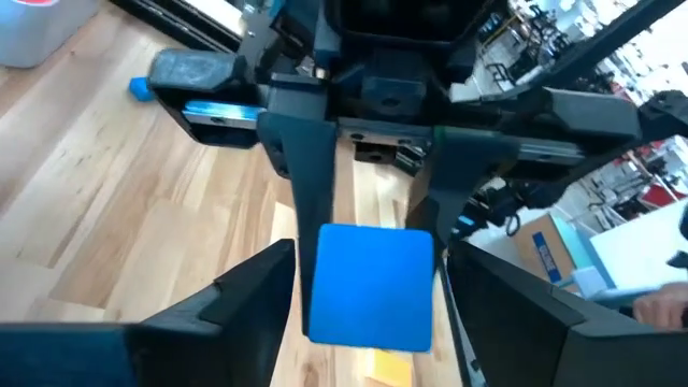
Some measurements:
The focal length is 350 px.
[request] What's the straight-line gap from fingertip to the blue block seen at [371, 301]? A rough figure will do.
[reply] 2 centimeters from the fingertips.
